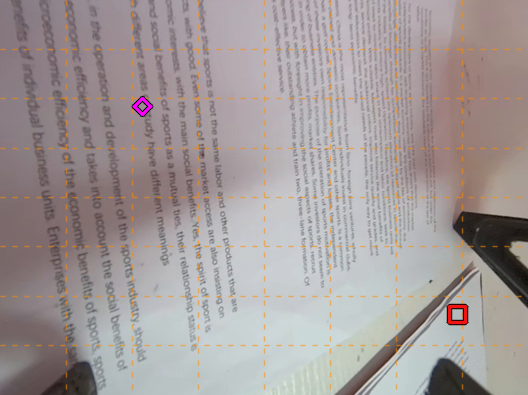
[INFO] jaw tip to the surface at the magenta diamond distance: 4 in
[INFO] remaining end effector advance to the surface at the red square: 6 in
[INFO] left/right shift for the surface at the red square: right 7 in
